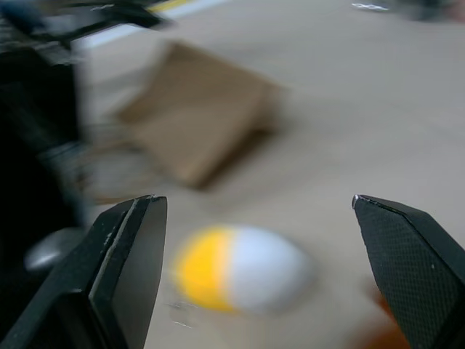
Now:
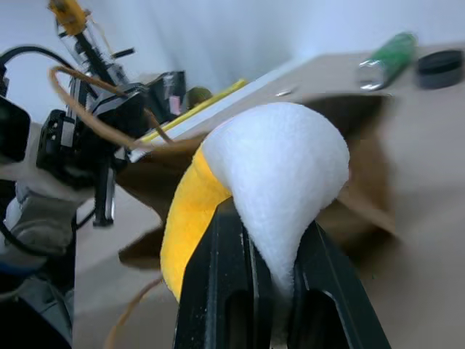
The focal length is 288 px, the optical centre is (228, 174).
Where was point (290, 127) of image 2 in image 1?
moved
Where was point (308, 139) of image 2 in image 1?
moved
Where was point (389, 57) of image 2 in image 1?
out of view
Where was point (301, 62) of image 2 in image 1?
out of view
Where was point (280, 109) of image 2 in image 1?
moved
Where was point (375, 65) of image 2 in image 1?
out of view
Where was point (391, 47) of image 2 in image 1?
out of view
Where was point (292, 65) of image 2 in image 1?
out of view
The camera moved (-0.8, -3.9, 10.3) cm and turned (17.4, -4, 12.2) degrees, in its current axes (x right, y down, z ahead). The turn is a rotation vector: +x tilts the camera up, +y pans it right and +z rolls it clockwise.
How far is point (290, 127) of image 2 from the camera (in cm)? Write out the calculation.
In image 1: it moved, so can't triangulate
Estimated depth ≈ 6.9 cm
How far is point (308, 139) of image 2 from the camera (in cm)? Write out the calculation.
In image 1: it moved, so can't triangulate
Estimated depth ≈ 6.7 cm
